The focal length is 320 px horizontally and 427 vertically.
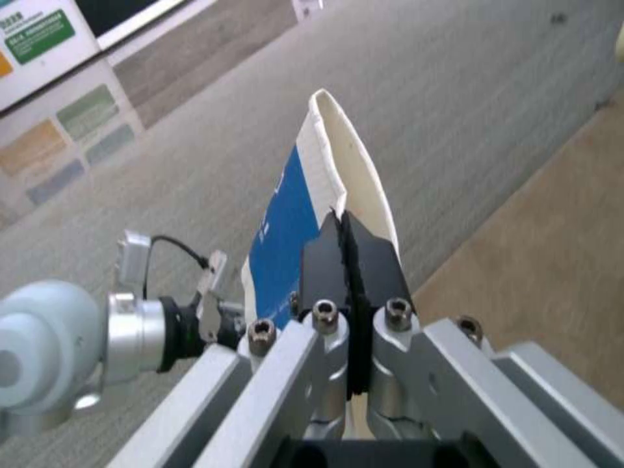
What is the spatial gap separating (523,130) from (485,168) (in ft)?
0.55

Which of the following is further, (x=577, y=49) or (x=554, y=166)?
(x=577, y=49)

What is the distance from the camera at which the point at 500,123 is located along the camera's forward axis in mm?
1004

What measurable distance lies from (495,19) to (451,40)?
0.20 metres

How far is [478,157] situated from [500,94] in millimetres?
285

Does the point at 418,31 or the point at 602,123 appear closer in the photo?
the point at 602,123

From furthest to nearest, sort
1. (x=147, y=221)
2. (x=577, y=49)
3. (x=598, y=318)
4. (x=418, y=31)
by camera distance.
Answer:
(x=418, y=31), (x=147, y=221), (x=577, y=49), (x=598, y=318)

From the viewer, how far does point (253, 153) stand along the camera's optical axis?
59.71 inches

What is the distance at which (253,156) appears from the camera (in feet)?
4.93

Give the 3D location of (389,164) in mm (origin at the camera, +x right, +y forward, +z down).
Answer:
(262, 1086, -181)

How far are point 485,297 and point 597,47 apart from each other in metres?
0.89

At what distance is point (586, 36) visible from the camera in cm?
110.3

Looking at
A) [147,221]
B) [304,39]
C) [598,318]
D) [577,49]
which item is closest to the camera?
[598,318]

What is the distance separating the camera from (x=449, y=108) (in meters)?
1.15

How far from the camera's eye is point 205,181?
1525 mm

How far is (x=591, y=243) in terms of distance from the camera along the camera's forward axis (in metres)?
0.67

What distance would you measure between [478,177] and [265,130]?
1048mm

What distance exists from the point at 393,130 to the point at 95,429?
1207mm

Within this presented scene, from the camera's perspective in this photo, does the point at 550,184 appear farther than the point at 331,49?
No

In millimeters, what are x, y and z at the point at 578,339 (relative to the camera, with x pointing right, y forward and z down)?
(487, 575, 144)

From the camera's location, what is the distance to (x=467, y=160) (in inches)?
37.76

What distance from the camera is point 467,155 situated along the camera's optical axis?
973mm

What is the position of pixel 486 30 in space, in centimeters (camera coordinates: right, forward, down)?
(76.9, 139.3, -68.1)
